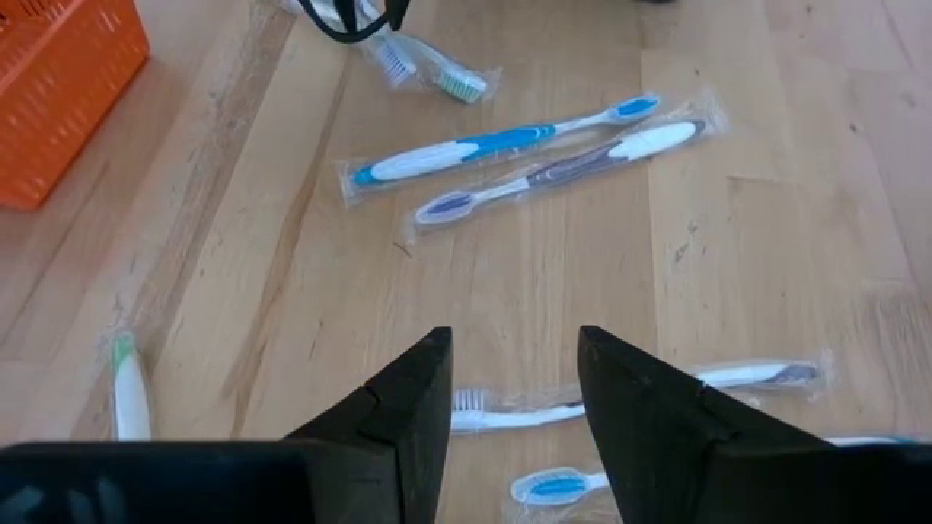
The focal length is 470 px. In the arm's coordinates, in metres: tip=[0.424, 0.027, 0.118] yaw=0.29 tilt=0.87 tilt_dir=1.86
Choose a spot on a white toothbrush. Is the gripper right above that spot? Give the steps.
White toothbrush: pixel (506, 418)
Where the gripper would land: (489, 430)
Gap right in the image ≈ 0.008 m
Gap up in the image ≈ 0.006 m
Image right, in the arm's axes = (cos(yaw), sin(yaw)) = (cos(0.29), sin(0.29)) = (0.958, 0.286)
Image up, in the arm's axes = (-sin(yaw), cos(yaw)) = (-0.286, 0.958)
Move = gap right × image right + gap up × image up = 0.008 × (0.958, 0.286) + 0.006 × (-0.286, 0.958) = (0.006, 0.008) m
Goal = tip + move = (0.424, 0.027) + (0.006, 0.008) = (0.430, 0.035) m
Length of the move = √(0.006² + 0.008²) = 0.010 m
Lined up (within 0.02 m)? 0.010 < 0.02, so yes
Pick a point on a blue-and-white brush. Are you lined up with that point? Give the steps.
Blue-and-white brush: pixel (495, 147)
Where the gripper would land: (489, 430)
Gap right in the image ≈ 0.005 m
Gap up in the image ≈ 0.154 m
Image right, in the arm's axes = (cos(yaw), sin(yaw)) = (cos(0.29), sin(0.29)) = (0.958, 0.286)
Image up, in the arm's axes = (-sin(yaw), cos(yaw)) = (-0.286, 0.958)
Move = gap right × image right + gap up × image up = 0.005 × (0.958, 0.286) + 0.154 × (-0.286, 0.958) = (-0.039, 0.149) m
Goal = tip + move = (0.424, 0.027) + (-0.039, 0.149) = (0.385, 0.176) m
Length of the move = √((-0.039)² + 0.149²) = 0.154 m
Lined up (within 0.02 m)? 0.154 ≥ 0.02, so no
